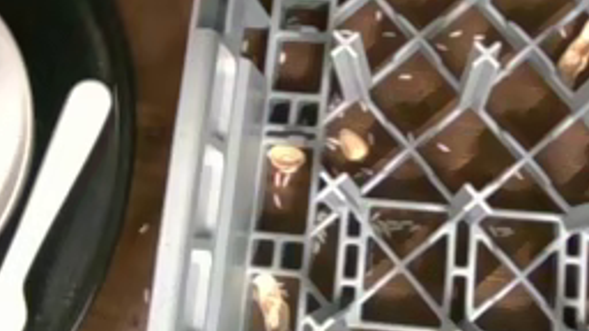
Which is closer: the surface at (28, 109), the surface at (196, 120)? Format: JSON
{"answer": "surface at (196, 120)"}

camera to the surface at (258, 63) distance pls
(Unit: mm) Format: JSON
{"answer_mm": 372}

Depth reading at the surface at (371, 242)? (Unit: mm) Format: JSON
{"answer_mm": 347}

